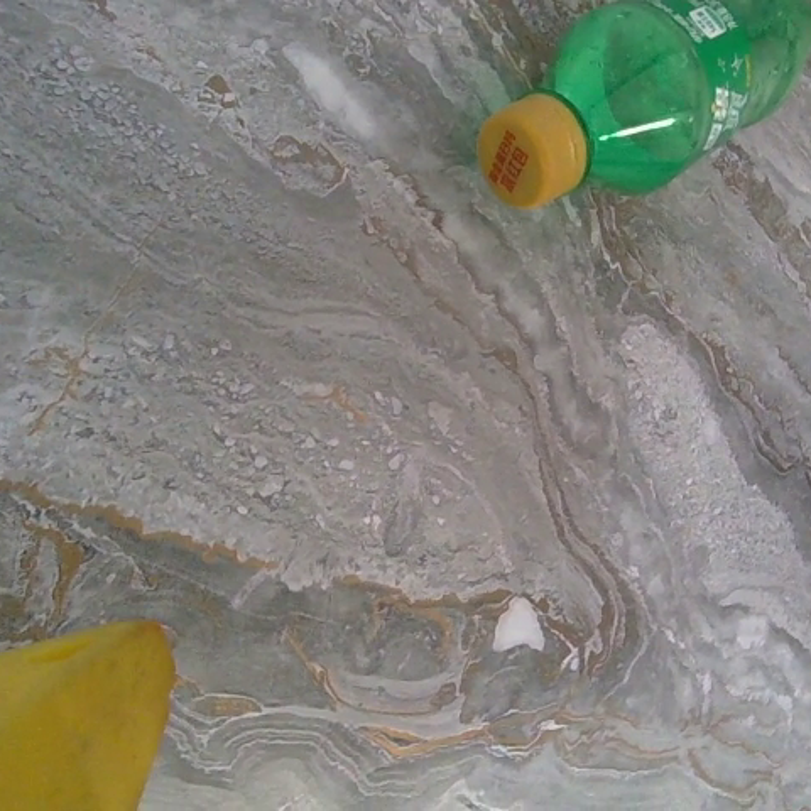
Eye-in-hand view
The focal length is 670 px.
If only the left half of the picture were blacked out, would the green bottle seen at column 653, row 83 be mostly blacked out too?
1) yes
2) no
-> 2) no
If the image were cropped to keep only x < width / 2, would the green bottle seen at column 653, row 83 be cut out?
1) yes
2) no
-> 1) yes
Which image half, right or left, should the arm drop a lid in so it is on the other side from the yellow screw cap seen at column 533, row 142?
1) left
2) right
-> 1) left
